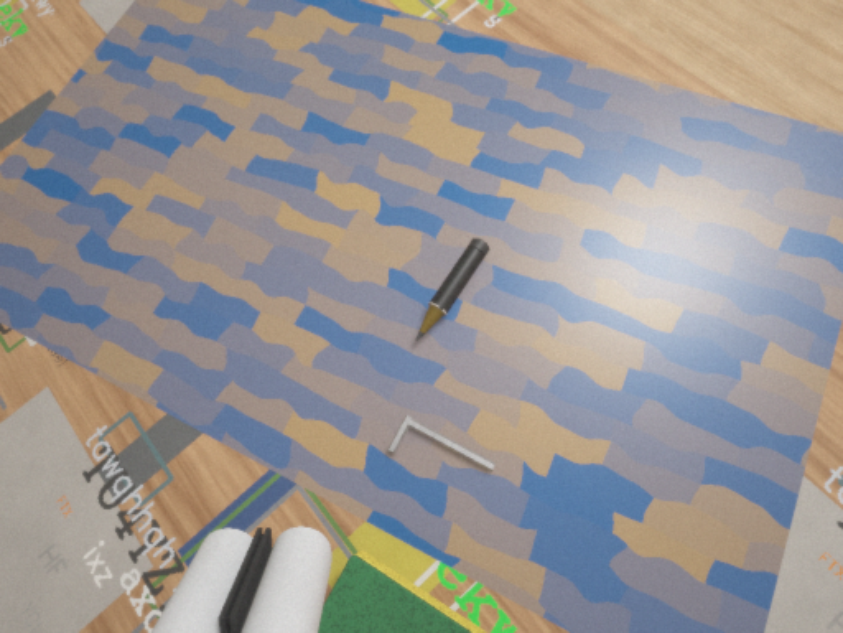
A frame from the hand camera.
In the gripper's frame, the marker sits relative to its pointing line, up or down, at 0.8 inches up.
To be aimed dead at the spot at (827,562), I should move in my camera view down.
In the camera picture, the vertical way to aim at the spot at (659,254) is up.
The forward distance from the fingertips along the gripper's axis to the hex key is 7.6 inches.
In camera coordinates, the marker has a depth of 13.7 inches.
